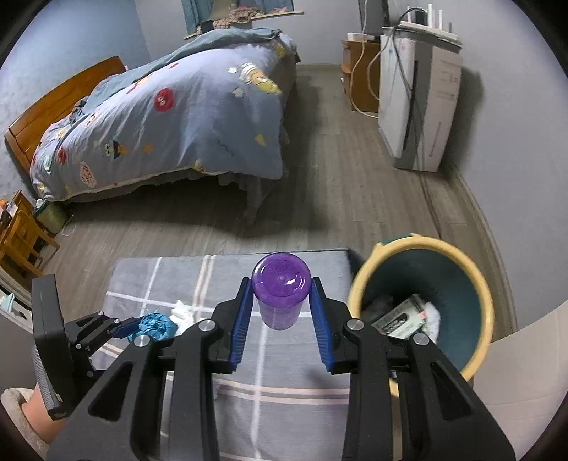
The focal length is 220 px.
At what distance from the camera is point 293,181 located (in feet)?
2.79

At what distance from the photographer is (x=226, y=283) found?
0.36m

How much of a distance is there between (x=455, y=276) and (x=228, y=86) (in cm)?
65.6

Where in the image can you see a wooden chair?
[21, 241]

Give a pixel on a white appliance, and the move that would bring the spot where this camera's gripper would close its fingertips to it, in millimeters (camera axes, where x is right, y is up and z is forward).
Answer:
(419, 106), offset (502, 496, 451)

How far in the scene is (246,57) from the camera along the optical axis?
19.38 inches

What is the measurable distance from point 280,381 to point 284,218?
0.55 meters

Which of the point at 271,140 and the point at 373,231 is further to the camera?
the point at 373,231

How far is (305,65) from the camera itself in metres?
2.30

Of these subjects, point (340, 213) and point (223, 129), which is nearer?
point (223, 129)

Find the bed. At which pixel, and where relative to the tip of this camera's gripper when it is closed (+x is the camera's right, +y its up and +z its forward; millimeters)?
[170, 117], offset (-330, 379, 393)

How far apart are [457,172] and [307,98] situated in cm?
126.2

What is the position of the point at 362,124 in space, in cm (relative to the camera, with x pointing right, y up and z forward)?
(48.0, 63.5, 110.6)

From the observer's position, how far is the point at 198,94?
1.552 feet

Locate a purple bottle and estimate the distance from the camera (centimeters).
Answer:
[280,283], 11.3 centimeters

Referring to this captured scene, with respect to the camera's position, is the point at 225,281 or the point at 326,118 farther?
the point at 326,118

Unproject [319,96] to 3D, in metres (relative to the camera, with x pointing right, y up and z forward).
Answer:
(0.305, 1.074, 1.474)

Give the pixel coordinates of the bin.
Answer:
(486,308)

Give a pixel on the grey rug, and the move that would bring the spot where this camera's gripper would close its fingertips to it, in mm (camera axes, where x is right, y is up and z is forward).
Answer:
(301, 393), offset (27, -182, 106)

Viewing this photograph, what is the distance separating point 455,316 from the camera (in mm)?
297

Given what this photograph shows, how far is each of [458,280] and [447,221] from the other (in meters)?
0.46

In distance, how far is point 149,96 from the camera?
1.615ft

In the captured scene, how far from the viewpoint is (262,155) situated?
56.2 cm
